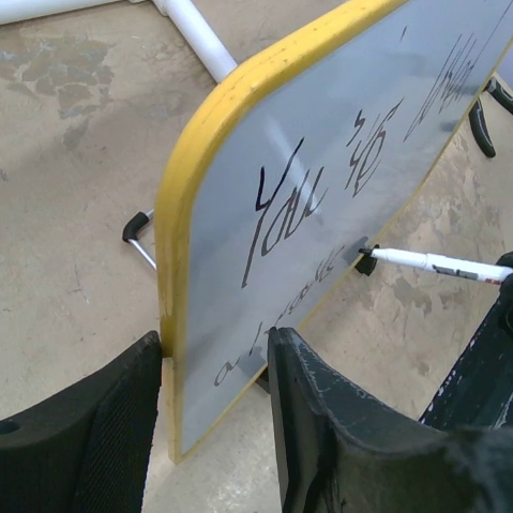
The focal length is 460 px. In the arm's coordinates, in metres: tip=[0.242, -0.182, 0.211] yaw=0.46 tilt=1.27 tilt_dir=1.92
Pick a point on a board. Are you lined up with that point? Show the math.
Board: at (317, 135)
Where the gripper would land, going straight down: (209, 345)
Offset right in the picture ≈ 0.009 m
Offset up in the picture ≈ 0.043 m
Picture right, in the arm's axes = (cos(yaw), sin(yaw)) = (cos(0.46), sin(0.46)) = (0.896, 0.444)
Picture up, in the arm's axes = (-sin(yaw), cos(yaw)) = (-0.444, 0.896)
Move = offset right × picture right + offset up × picture up = 0.009 × (0.896, 0.444) + 0.043 × (-0.444, 0.896) = (-0.011, 0.043) m
New position = tip + move = (0.242, -0.182) + (-0.011, 0.043) = (0.231, -0.139) m
Distance to move = √((-0.011)² + 0.043²) = 0.044 m
Lined up (within 0.02 m)? 0.044 ≥ 0.02, so no
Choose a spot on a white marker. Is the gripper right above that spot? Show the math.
White marker: at (465, 269)
Where the gripper would land, going straight down: (209, 345)
Offset right in the picture ≈ 0.146 m
Offset up in the picture ≈ 0.057 m
Picture right, in the arm's axes = (cos(yaw), sin(yaw)) = (cos(0.46), sin(0.46)) = (0.896, 0.444)
Picture up, in the arm's axes = (-sin(yaw), cos(yaw)) = (-0.444, 0.896)
Move = offset right × picture right + offset up × picture up = 0.146 × (0.896, 0.444) + 0.057 × (-0.444, 0.896) = (0.106, 0.116) m
New position = tip + move = (0.242, -0.182) + (0.106, 0.116) = (0.348, -0.066) m
Distance to move = √(0.106² + 0.116²) = 0.157 m
Lined up (within 0.02 m)? 0.157 ≥ 0.02, so no
